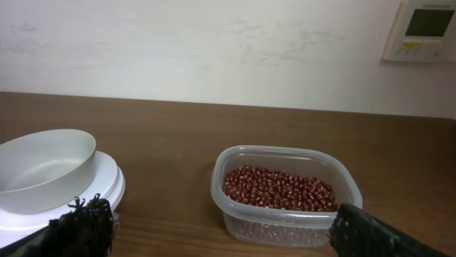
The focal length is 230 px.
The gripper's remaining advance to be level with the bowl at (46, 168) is 18.6 cm.
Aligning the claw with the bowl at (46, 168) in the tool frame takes 24.4 cm to the left and 10.8 cm down.
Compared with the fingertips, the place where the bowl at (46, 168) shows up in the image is higher.
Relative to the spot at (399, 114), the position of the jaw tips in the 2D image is lower.
